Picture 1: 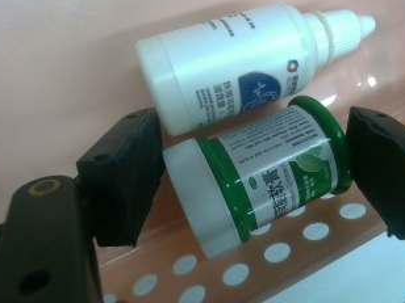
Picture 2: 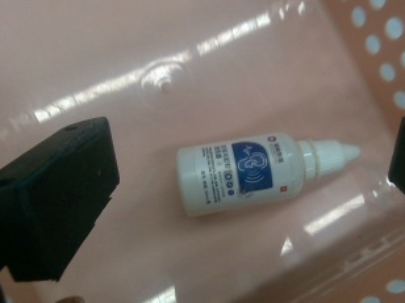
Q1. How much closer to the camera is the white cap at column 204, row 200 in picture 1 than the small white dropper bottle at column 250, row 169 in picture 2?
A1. 0.036 meters

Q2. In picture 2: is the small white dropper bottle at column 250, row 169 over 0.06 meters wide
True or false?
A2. false

